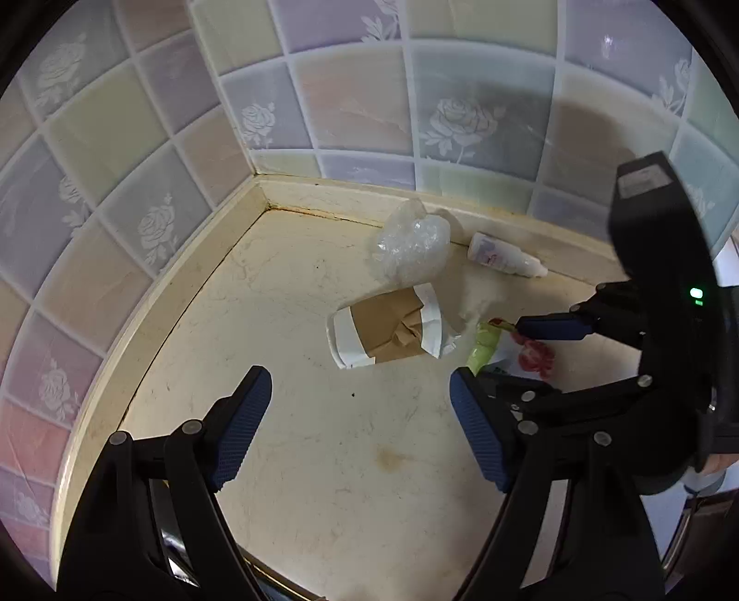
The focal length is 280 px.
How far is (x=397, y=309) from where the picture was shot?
201 mm

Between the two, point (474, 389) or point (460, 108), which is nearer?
point (474, 389)

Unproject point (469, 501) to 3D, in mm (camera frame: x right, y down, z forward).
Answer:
(72, 142, 144)

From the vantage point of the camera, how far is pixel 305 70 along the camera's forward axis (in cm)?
17.4

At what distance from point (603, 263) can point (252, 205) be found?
37.8 cm

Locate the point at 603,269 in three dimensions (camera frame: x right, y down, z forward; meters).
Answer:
(0.213, -0.020, 0.183)

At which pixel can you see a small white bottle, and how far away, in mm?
[504,259], 220 mm

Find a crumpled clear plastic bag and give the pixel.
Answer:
(411, 245)

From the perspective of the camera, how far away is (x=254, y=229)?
32.8cm

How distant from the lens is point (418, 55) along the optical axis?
13.7 cm

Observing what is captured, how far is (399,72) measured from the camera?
6.02 inches

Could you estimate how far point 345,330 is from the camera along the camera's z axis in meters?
0.214

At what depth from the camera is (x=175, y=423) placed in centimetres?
20.7

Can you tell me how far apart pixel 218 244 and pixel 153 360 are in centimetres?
15.4

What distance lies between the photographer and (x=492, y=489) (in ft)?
0.475

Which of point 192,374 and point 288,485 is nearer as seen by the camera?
point 288,485

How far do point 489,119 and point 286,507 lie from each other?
0.310 metres

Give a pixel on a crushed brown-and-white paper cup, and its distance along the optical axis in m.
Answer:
(388, 328), 0.199 m

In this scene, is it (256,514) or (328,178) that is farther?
(328,178)

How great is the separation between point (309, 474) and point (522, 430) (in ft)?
0.537
